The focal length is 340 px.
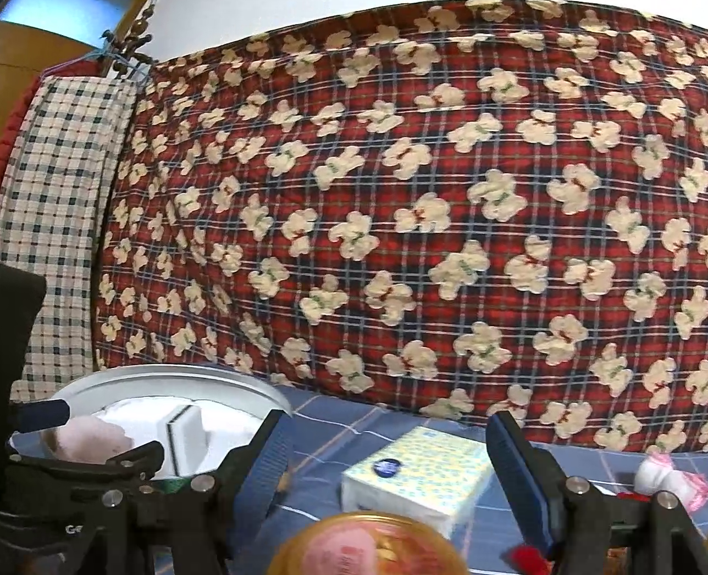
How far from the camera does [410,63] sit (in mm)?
475

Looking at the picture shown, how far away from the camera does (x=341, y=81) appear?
529 millimetres

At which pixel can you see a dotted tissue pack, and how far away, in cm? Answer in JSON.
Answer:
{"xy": [422, 475], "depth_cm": 22.8}

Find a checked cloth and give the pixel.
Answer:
[55, 195]

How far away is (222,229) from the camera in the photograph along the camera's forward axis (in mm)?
600

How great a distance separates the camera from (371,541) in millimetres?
153

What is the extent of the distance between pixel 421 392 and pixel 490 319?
0.146 meters

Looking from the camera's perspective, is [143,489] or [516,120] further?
[516,120]

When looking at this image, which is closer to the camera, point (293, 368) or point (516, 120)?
point (516, 120)

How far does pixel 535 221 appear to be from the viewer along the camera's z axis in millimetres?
398

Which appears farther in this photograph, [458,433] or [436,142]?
[436,142]

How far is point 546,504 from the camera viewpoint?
0.056 metres

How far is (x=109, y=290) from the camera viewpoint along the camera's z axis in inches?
30.49

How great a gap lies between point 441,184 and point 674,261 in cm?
37.0

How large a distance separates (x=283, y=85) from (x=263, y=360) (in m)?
0.535

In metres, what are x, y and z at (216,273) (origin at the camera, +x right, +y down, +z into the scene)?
(-0.261, -0.031, 0.606)

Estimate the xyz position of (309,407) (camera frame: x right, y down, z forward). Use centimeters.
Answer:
(-6.8, 17.5, 47.3)

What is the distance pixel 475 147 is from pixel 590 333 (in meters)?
0.306

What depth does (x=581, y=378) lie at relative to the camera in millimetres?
385
